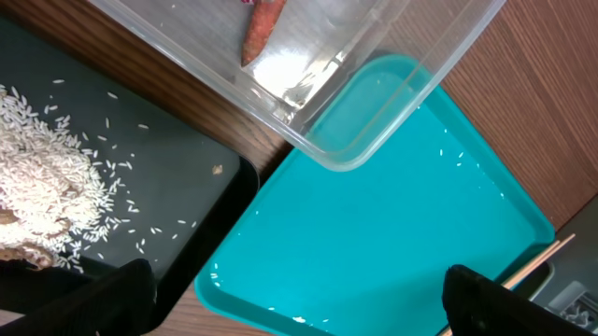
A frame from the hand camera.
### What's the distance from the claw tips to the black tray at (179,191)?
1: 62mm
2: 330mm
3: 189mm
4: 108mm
3

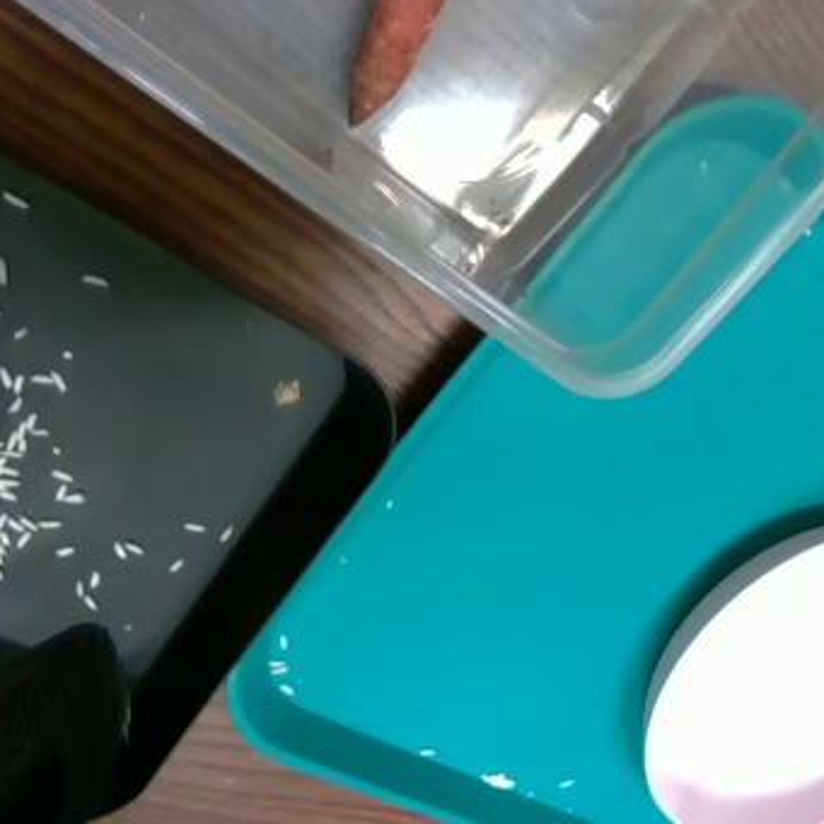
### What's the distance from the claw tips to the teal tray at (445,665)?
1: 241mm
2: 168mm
1

